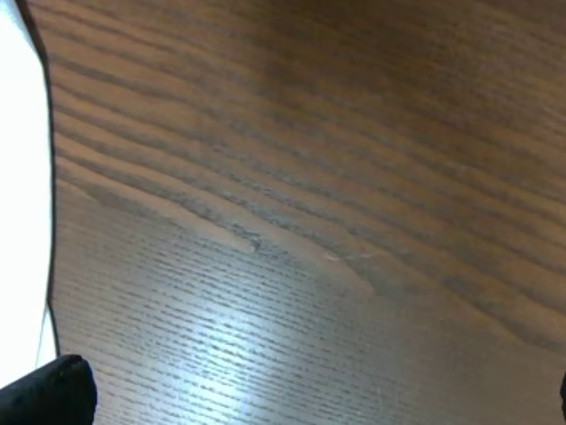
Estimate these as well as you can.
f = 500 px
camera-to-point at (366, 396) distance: 24.6 centimetres
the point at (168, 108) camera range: 23.0 centimetres
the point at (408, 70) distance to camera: 22.1 centimetres
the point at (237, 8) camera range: 22.2 centimetres
